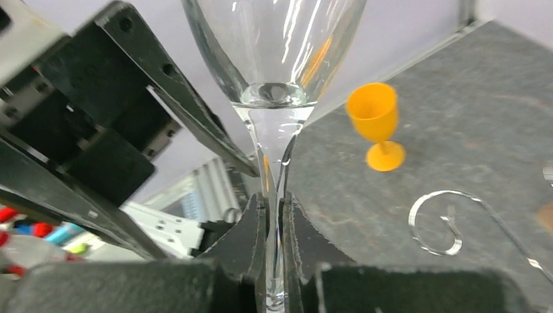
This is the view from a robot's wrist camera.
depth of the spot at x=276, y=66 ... 11.0 cm
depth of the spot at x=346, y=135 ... 76.0 cm
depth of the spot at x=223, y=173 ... 84.4 cm
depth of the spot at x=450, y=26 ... 86.6 cm
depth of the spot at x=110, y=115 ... 20.5 cm
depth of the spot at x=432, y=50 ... 81.8 cm
